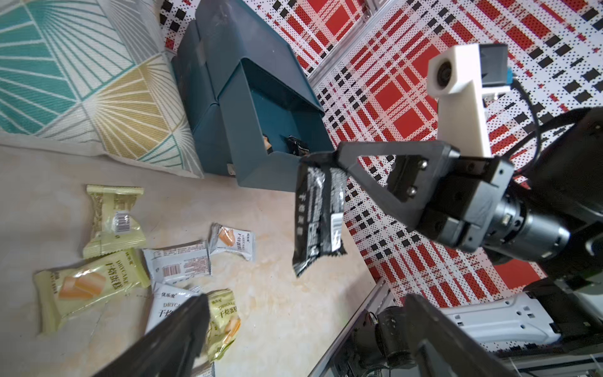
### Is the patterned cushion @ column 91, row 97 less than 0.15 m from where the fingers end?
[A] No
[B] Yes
[A]

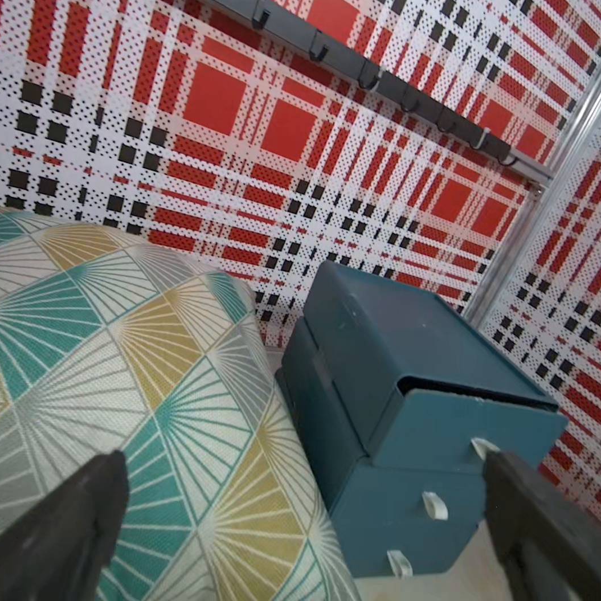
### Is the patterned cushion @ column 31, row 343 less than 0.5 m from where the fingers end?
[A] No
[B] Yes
[B]

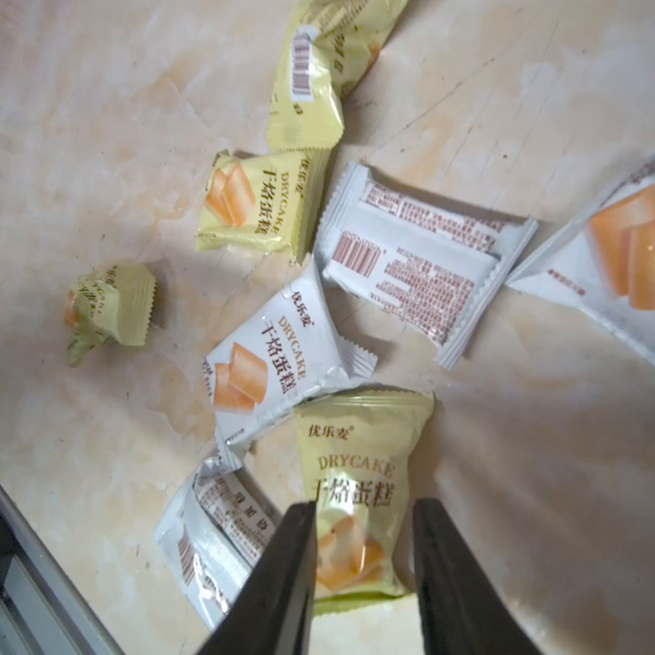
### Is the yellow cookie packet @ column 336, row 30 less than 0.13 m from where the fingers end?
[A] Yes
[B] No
[B]

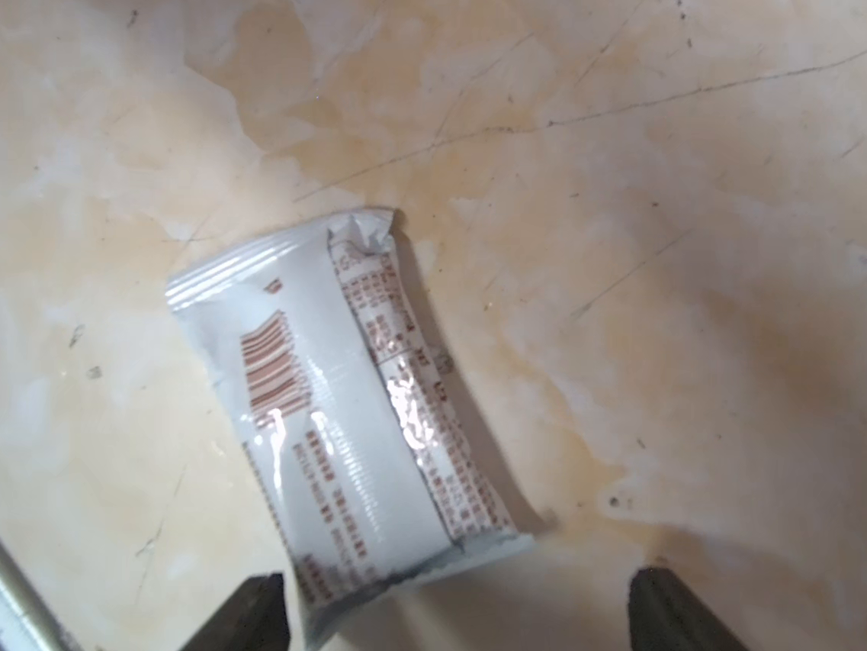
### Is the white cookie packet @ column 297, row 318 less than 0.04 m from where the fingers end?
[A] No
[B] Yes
[A]

